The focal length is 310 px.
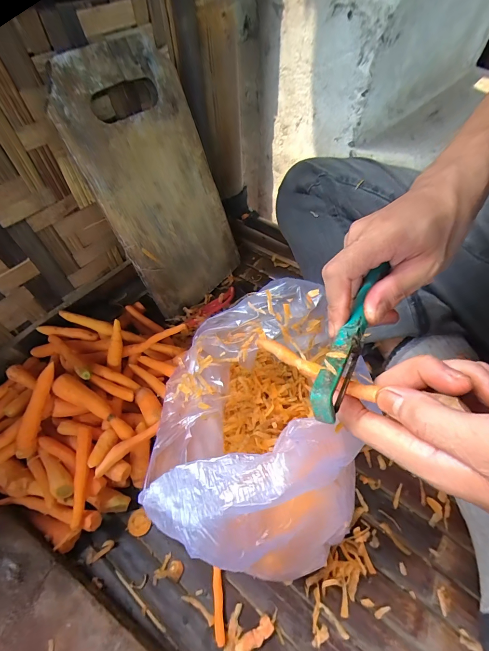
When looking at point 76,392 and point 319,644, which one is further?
point 76,392

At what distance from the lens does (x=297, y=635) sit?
25.1 centimetres

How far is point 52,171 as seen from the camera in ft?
1.057

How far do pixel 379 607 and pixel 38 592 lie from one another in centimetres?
27.5

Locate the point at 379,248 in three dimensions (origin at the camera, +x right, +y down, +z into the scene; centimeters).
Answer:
(8.5, -4.9, 19.9)

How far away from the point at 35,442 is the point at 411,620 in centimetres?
36.2

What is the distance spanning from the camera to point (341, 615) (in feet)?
0.843

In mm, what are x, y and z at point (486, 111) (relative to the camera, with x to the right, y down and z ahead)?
(202, -179, 262)

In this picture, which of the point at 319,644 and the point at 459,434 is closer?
the point at 459,434

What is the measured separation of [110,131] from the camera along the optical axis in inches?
12.37

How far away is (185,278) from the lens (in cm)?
42.8

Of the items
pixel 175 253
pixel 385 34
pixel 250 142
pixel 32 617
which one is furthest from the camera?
pixel 250 142

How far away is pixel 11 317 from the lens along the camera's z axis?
0.359 metres

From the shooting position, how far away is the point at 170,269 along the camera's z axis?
16.04 inches

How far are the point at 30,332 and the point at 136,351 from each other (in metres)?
0.138

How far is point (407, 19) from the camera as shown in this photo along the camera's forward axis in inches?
25.60

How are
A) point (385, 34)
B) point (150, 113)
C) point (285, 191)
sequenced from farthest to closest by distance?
point (385, 34) → point (285, 191) → point (150, 113)

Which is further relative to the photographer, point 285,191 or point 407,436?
point 285,191

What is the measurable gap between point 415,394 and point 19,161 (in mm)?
377

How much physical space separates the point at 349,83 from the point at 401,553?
2.897ft

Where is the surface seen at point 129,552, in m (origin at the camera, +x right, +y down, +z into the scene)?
(-0.105, 0.207, 0.287)

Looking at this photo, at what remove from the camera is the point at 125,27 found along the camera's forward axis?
0.321m

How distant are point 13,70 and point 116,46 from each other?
9.9 cm
